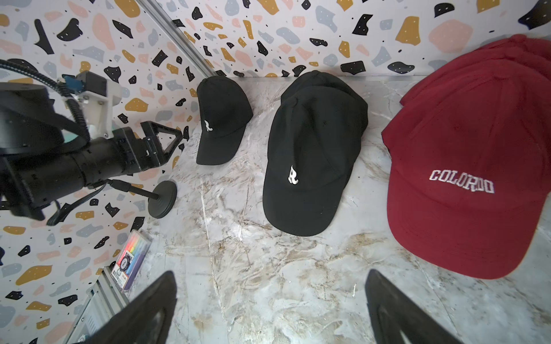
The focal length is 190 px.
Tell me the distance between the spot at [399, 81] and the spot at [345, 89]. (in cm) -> Roughly 14 cm.
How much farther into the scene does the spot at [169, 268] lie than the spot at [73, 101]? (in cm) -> Estimated 29 cm.
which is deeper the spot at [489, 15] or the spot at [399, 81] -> The spot at [399, 81] is further away.
